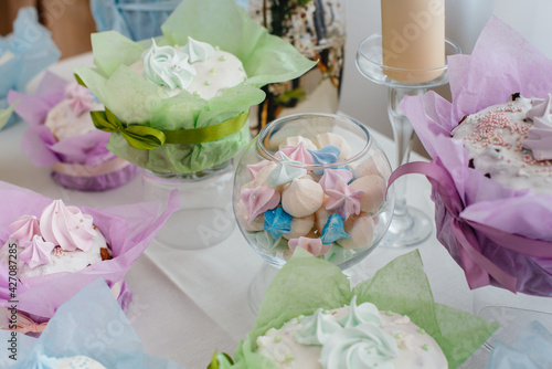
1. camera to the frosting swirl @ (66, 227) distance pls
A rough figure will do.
31 inches
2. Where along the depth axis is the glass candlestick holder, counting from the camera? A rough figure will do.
35 inches
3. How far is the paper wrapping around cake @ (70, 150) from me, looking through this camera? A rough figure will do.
38 inches
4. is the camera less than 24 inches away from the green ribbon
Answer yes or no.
no
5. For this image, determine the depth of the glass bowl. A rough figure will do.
29 inches
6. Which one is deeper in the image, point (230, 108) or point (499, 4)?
point (499, 4)
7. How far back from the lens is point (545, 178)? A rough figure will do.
27 inches
